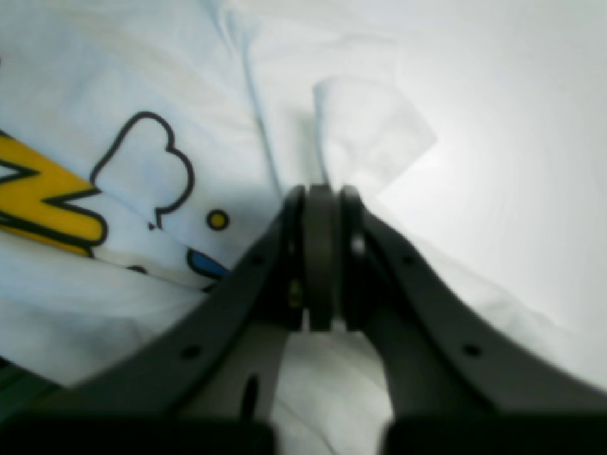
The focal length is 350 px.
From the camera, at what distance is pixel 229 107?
14.8 centimetres

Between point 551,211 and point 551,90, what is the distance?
5.0 cm

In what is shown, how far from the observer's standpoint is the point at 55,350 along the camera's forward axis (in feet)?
0.546

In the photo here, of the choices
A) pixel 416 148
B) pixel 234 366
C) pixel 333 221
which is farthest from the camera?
pixel 416 148

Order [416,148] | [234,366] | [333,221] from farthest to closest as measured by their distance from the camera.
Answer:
[416,148] → [333,221] → [234,366]

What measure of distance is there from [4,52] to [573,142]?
0.240 m

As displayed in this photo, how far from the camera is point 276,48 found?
0.142 meters

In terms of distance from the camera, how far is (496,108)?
135 mm

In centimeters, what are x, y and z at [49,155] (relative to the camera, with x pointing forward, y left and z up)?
(15.7, 10.8, 3.1)

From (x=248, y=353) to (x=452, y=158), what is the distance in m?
0.117

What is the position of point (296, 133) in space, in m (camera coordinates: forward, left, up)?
(0.139, 0.003, 0.037)

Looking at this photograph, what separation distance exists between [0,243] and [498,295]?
226 millimetres

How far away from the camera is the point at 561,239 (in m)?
0.144

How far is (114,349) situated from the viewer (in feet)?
0.531

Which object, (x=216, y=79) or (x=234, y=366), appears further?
(x=216, y=79)

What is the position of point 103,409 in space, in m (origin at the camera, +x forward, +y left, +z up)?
(0.049, 0.027, -0.024)

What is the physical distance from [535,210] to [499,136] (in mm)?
37

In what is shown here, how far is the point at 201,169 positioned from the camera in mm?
147

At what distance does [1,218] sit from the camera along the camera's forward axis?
16.8 cm

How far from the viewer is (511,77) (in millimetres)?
132

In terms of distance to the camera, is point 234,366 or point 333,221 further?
point 333,221

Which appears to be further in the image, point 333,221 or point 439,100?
point 439,100

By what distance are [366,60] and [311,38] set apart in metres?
0.024
